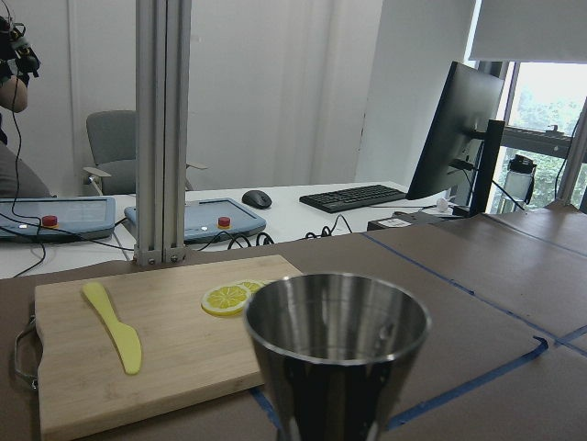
(1) So how far is the spot at pixel x=373, y=188 from the spot at pixel x=233, y=57 (m)?
Solution: 1.46 metres
(2) Please compare the spot at pixel x=325, y=139 and the spot at pixel x=52, y=318 and say which is nearer to the camera.
Solution: the spot at pixel x=52, y=318
(3) Between the spot at pixel x=233, y=57 and the spot at pixel x=99, y=182, which is further from where the shot was taken?
Solution: the spot at pixel x=233, y=57
(4) depth from camera for the spot at pixel x=370, y=67
(in m)
Solution: 2.32 metres
(5) Work out how far the spot at pixel x=373, y=188 is from the camera's viewpoint. (in m)
Solution: 1.61 metres
(6) The spot at pixel x=209, y=407 is how far from the camera (m)?
Solution: 0.37 metres
